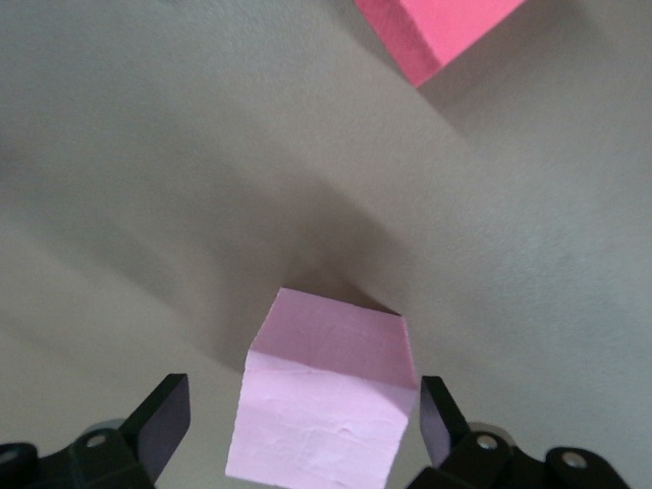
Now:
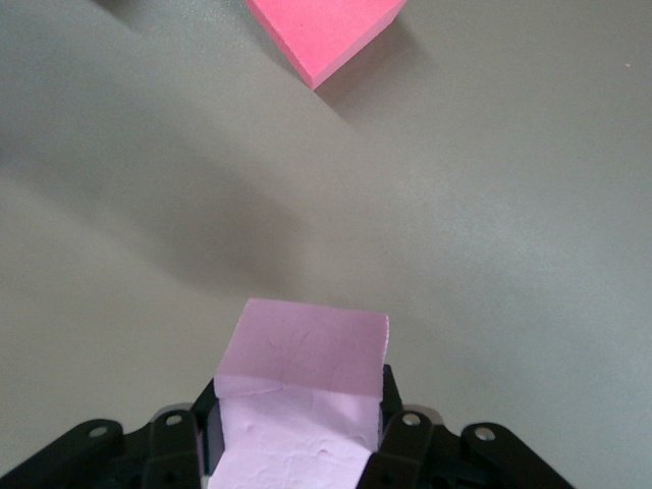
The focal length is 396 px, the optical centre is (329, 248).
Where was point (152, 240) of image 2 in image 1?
[180, 287]
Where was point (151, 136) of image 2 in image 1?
[183, 148]
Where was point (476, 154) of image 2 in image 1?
out of view
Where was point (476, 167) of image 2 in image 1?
out of view
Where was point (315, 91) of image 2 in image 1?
[419, 88]
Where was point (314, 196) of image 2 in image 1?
[404, 238]
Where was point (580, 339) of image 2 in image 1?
out of view
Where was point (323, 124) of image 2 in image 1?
[425, 137]
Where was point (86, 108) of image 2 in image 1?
[98, 109]
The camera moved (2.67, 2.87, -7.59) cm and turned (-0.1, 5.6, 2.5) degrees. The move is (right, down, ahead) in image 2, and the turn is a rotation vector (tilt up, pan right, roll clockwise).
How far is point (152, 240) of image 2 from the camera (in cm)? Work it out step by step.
Match in image 1: (180, 287)
Lens distortion: small
With the camera's turn undone = (180, 287) rotated by (0.1, -5.6, -2.5) degrees = (136, 296)
Shift in y = 296 − 240 = 56 px
Pixels from centre = 296 − 248 = 48 px
Depth = (focal length × move down − pixels from centre × move ahead) ÷ shift = (396 × 2.87 − 48 × (-7.59)) ÷ 56 = (1136.52 − (-364.32)) ÷ 56 = 1500.84 ÷ 56 = 26.8 cm
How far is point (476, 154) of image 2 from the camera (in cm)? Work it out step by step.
Match in image 1: out of view, so can't triangulate
Estimated depth ≈ 25.7 cm
